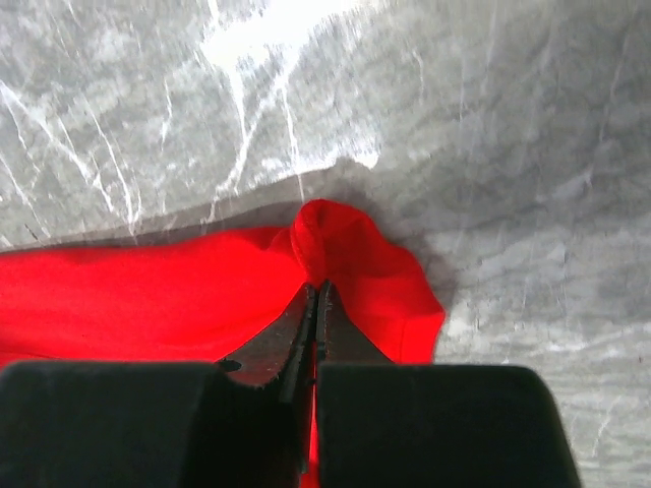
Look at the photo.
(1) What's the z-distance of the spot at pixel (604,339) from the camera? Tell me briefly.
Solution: Close to 15.4 centimeters.
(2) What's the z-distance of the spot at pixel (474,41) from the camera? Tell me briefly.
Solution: Close to 11.1 centimeters.
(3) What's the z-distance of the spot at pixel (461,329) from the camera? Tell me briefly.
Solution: Close to 17.7 centimeters.
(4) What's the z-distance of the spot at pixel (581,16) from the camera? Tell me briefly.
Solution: Close to 10.0 centimeters.
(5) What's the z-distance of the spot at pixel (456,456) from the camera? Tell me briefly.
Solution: Close to 2.9 centimeters.
